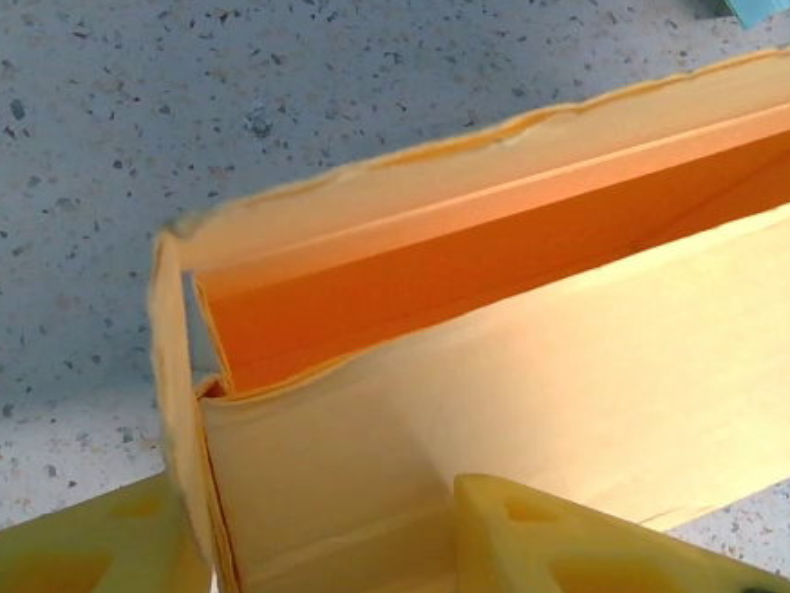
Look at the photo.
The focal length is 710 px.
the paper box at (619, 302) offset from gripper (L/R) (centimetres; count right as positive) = 4.1
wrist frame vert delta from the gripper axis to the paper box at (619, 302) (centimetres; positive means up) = 2.0
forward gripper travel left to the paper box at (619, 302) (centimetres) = 2.0
